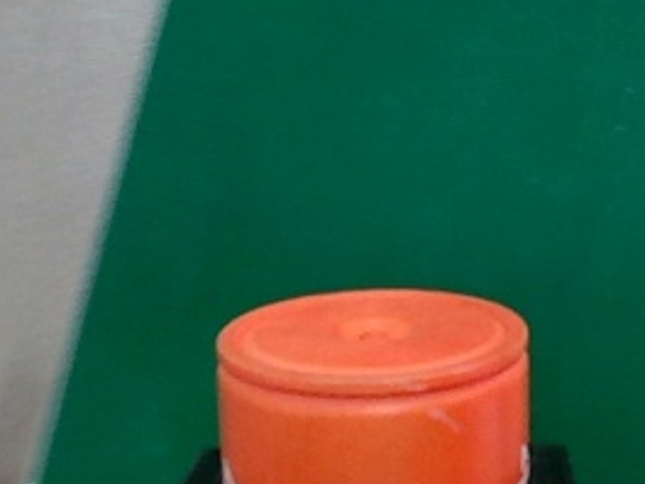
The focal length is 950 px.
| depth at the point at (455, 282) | 8 inches |
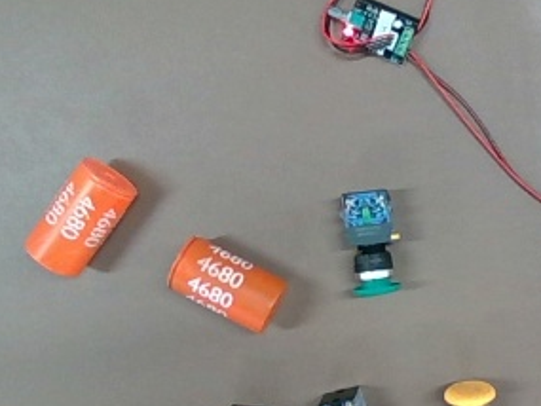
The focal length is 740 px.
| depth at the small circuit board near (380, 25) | 22 inches |
